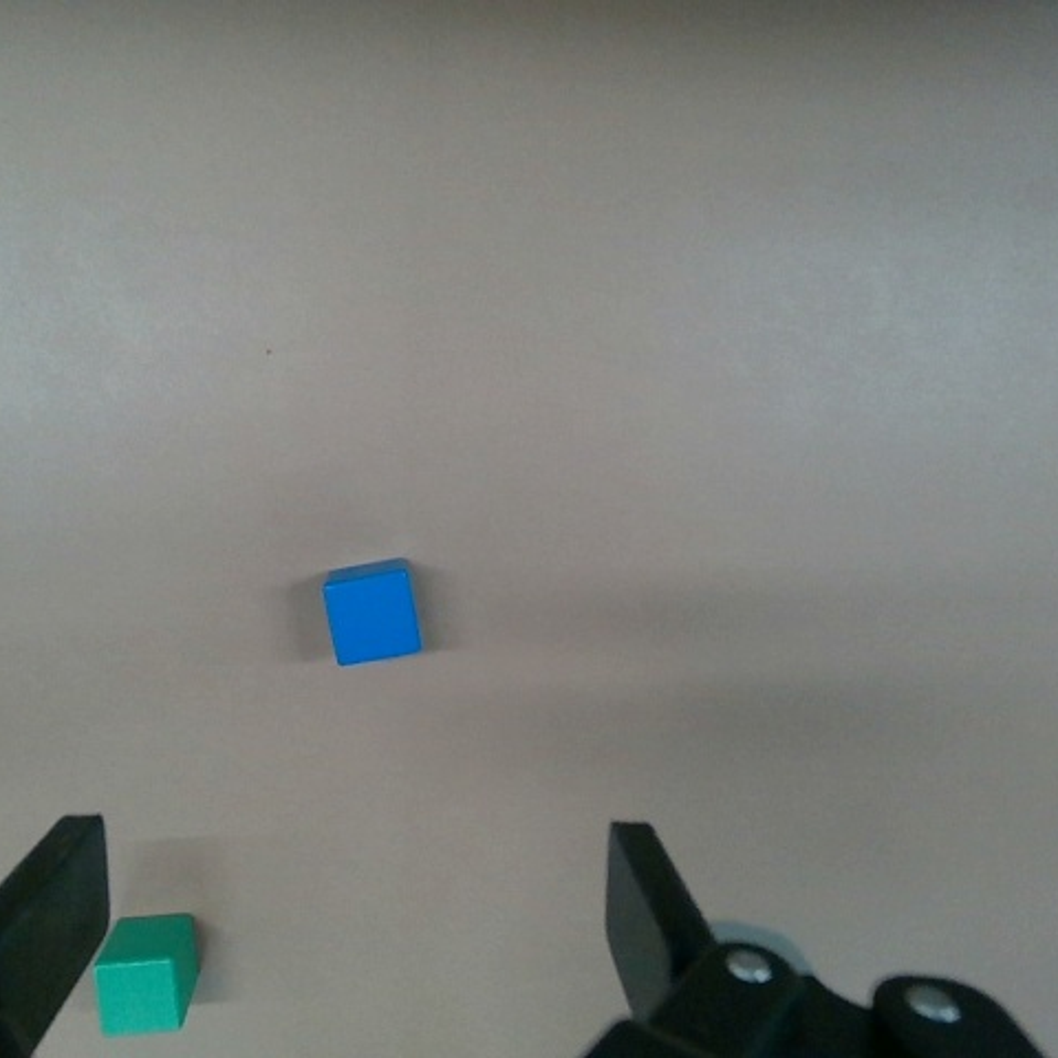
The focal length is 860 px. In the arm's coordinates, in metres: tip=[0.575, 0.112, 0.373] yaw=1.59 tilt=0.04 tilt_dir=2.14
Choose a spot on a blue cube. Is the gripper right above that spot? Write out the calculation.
Blue cube: at (373, 613)
Where the gripper would land: (377, 582)
Offset right in the picture ≈ -0.002 m
Offset up in the picture ≈ -0.018 m
Picture right, in the arm's axes = (cos(yaw), sin(yaw)) = (cos(1.59), sin(1.59)) = (-0.019, 1.000)
Picture up, in the arm's axes = (-sin(yaw), cos(yaw)) = (-1.000, -0.019)
Move = offset right · picture right + offset up · picture up = -0.002 · (-0.019, 1.000) + (-0.018) · (-1.000, -0.019) = (0.018, -0.002) m
Goal = tip + move = (0.575, 0.112) + (0.018, -0.002) = (0.593, 0.110) m
Distance to move = √(0.018² + (-0.002)²) = 0.018 m
Lined up (within 0.02 m)? 0.018 < 0.02, so yes
